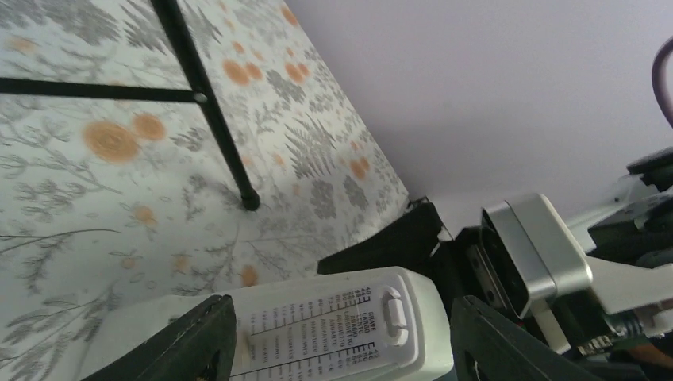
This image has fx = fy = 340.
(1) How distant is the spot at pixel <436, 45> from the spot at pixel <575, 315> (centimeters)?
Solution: 64.3 cm
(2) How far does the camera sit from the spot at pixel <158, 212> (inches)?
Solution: 11.1 in
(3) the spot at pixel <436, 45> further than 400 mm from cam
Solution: Yes
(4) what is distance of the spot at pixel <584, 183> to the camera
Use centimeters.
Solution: 65.7 cm
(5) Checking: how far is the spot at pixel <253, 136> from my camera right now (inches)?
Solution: 16.5 in
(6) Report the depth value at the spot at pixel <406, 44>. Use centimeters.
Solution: 68.6 cm
